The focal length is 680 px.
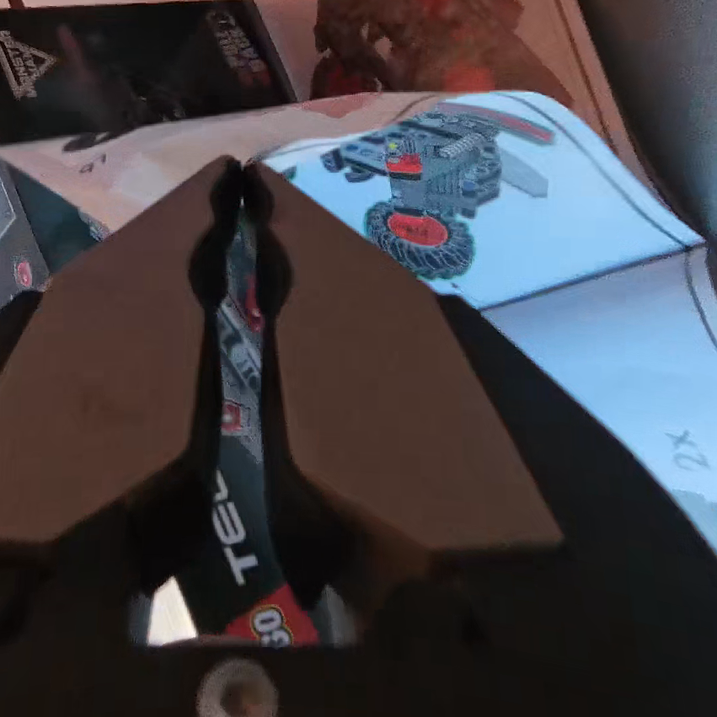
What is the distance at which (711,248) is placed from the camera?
22.1 centimetres

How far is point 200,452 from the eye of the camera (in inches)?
2.93

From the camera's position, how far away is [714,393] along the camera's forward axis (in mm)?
228

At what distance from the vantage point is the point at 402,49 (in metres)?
0.253

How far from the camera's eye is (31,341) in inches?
3.23

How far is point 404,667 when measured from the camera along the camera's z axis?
5.9cm

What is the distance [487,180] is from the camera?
0.233 metres
